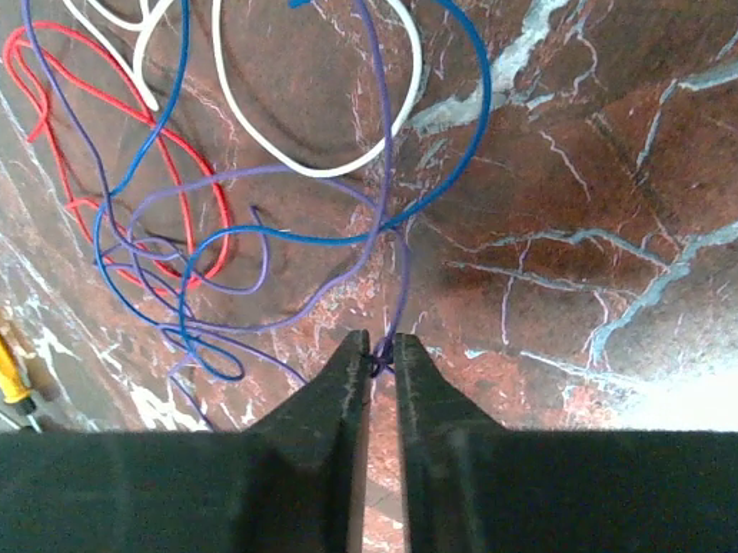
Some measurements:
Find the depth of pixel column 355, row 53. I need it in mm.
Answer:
135 mm
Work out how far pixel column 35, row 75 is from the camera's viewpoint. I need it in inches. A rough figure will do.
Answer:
9 in
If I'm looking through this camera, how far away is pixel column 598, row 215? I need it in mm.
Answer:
118 mm
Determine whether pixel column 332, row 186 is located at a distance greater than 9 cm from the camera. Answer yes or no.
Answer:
Yes
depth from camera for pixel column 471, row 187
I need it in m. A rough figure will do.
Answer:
0.13 m
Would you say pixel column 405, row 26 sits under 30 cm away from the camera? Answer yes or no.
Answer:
Yes
